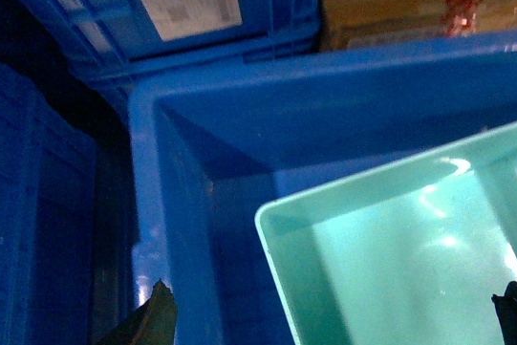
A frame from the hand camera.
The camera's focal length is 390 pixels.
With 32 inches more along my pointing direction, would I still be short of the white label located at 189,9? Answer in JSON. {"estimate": false}
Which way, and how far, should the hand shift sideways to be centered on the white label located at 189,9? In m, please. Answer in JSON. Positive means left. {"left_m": 0.127}
